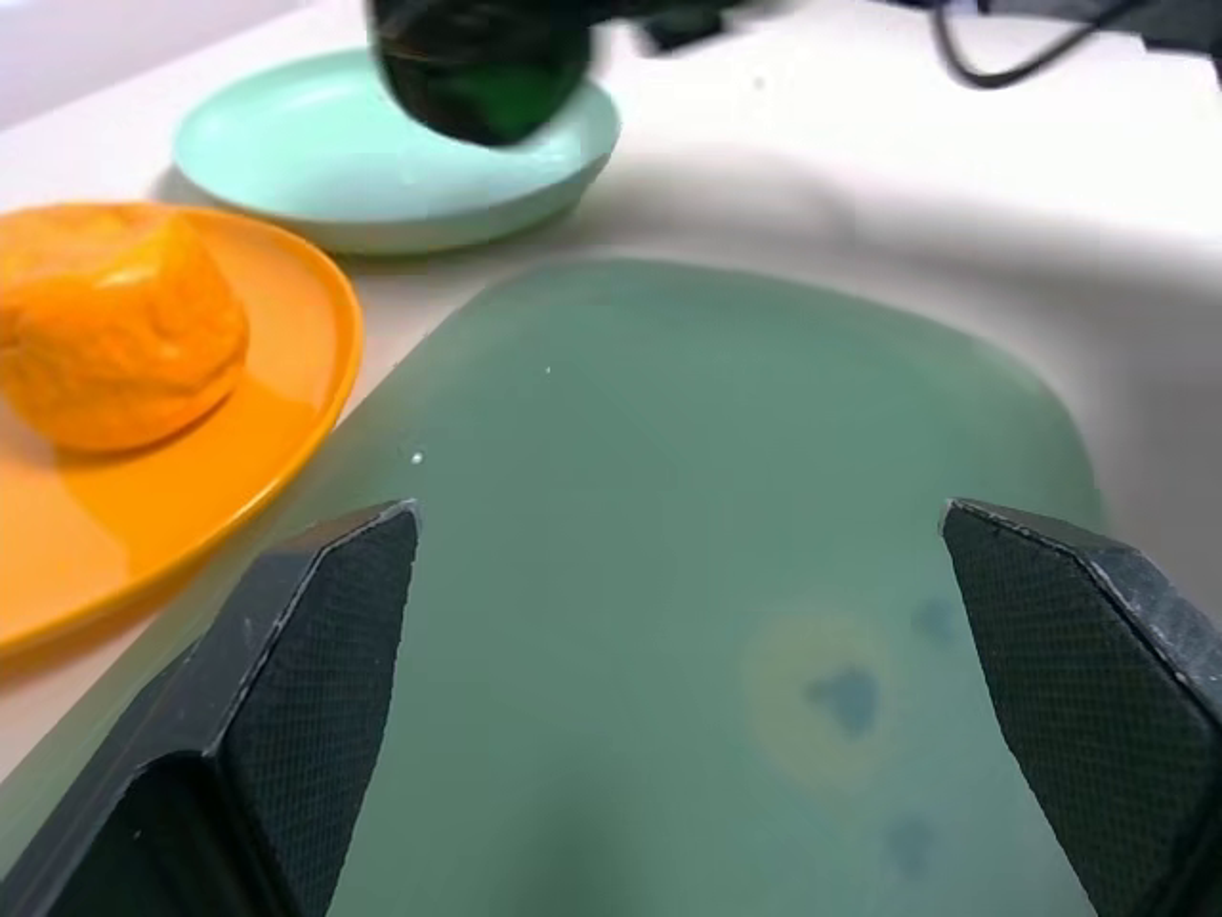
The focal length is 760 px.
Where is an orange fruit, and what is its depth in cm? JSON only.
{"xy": [125, 333], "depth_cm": 19.5}
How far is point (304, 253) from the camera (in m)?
0.265
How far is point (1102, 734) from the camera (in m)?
0.069
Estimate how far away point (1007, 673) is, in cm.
8.6
